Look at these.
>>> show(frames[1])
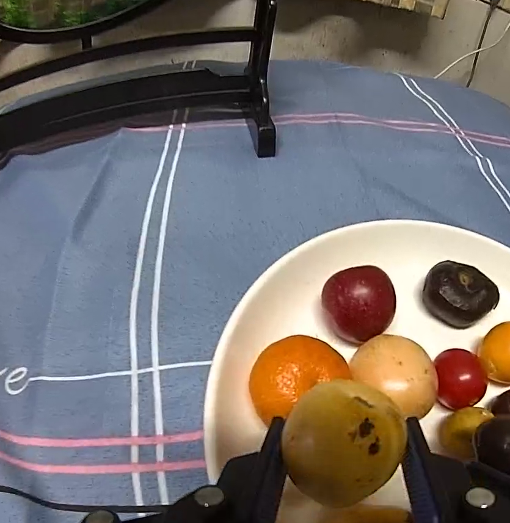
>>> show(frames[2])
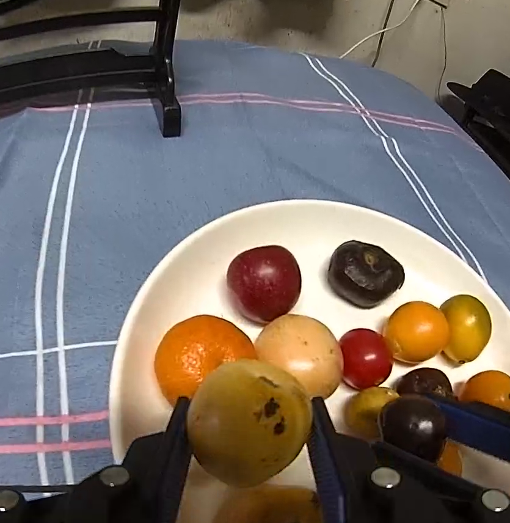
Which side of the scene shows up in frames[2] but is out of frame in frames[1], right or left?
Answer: Right
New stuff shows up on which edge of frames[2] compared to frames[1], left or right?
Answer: Right
